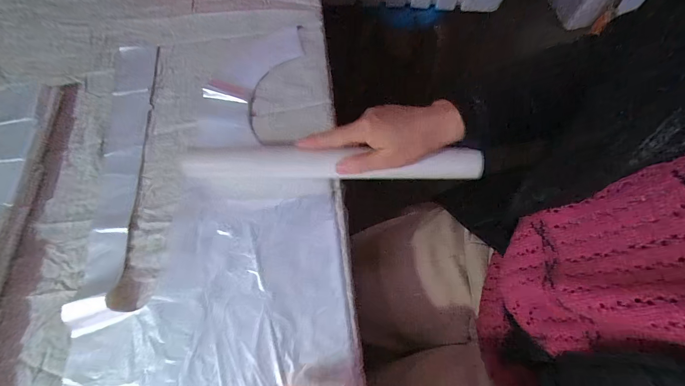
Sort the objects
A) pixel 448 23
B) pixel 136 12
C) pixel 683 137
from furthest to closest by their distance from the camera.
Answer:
pixel 448 23 → pixel 136 12 → pixel 683 137

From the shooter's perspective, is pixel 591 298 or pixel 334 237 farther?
pixel 334 237

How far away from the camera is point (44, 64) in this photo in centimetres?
48.5

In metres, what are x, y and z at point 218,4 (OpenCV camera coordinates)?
(-0.214, -0.325, 0.535)

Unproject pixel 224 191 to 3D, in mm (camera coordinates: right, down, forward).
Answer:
(-148, -2, 389)

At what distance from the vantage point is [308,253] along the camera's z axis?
371mm

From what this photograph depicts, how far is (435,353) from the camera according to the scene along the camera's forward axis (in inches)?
17.38

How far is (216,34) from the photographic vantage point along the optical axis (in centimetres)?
51.3

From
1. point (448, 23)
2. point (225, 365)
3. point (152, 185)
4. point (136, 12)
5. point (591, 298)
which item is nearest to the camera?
point (591, 298)

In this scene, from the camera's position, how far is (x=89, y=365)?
329 mm

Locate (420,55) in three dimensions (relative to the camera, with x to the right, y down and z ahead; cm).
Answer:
(25.2, -44.1, 99.5)

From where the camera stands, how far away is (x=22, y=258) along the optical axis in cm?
37.4

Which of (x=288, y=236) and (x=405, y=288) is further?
(x=405, y=288)

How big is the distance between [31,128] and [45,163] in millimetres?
48

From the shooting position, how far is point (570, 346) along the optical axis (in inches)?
9.19

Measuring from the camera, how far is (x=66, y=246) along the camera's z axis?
0.380 meters

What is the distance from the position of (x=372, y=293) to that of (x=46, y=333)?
0.384 metres

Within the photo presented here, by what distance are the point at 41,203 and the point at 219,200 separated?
24.4 centimetres

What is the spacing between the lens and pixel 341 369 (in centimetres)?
32.0

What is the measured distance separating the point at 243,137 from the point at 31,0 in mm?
498

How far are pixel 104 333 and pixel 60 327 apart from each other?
0.051 m

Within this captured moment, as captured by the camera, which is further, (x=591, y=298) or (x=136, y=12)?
(x=136, y=12)

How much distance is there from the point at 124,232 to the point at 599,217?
18.89 inches
